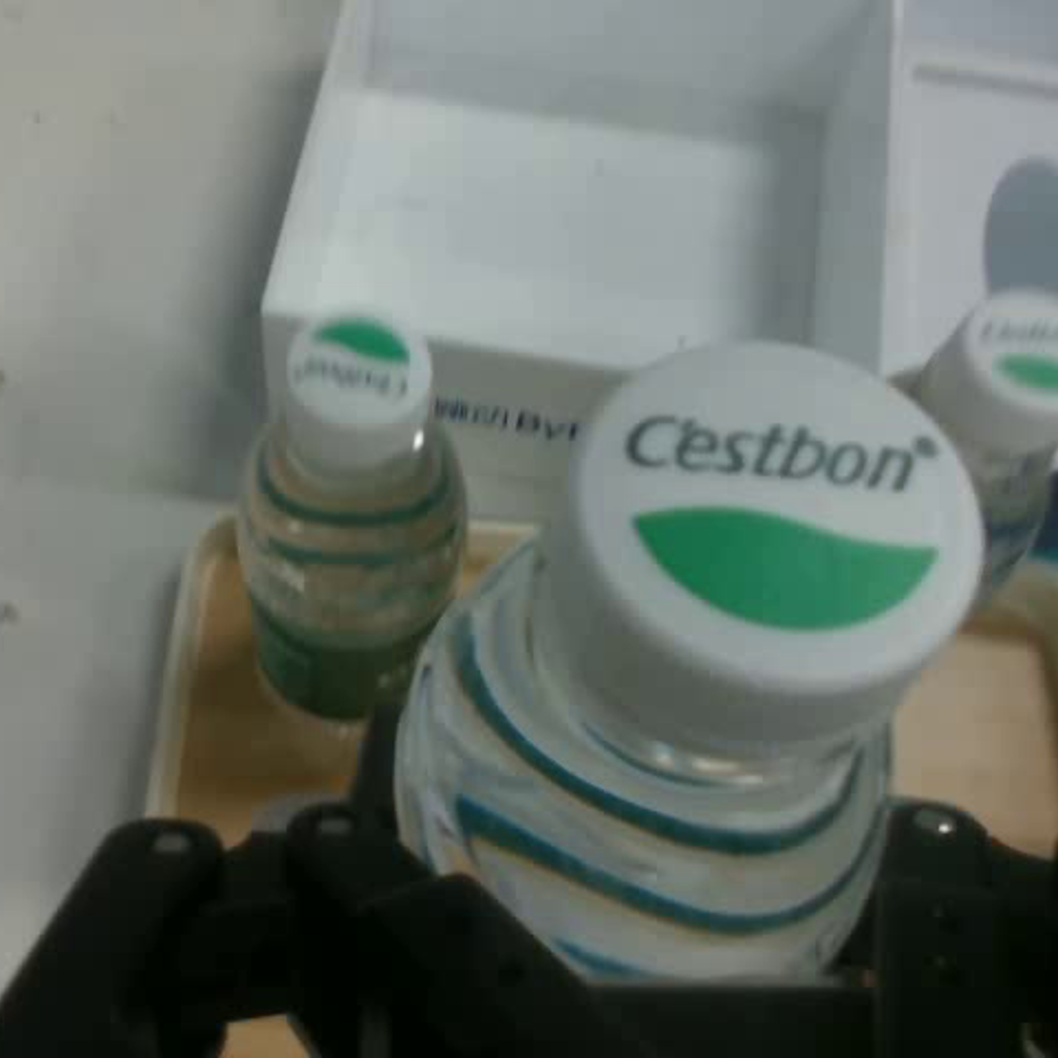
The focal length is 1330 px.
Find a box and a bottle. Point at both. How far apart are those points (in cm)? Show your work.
Box: at (585, 188), depth ≈ 52.8 cm
Bottle: at (353, 483), depth ≈ 29.1 cm
Offset in the image plane ≈ 15.4 cm
Depth offset = 52.8 - 29.1 = 23.7 cm
Distance = √(offset in the image plane² + depth offset²) = √(15.4² + 23.7²) = 28.3 cm
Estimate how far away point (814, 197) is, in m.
0.524
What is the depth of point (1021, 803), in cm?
42.8
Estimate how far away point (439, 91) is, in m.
0.548
